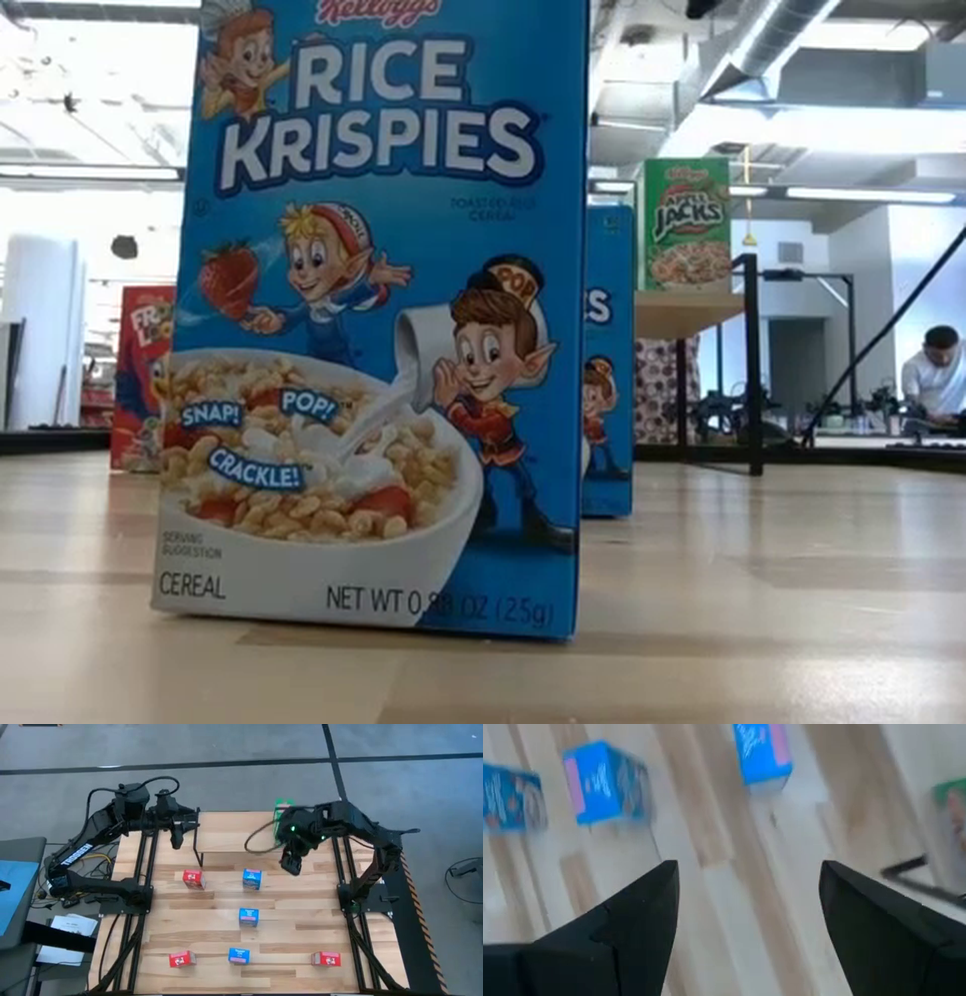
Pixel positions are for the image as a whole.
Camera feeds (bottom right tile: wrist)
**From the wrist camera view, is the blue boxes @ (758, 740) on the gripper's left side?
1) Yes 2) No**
2) No

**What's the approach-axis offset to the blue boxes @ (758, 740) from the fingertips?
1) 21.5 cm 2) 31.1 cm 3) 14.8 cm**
1) 21.5 cm

